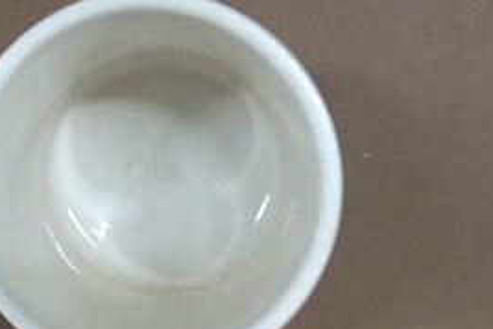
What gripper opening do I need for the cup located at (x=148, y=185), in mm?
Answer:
Maybe 110 mm.
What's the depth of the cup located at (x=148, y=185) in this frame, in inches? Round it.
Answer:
10 in from the camera.
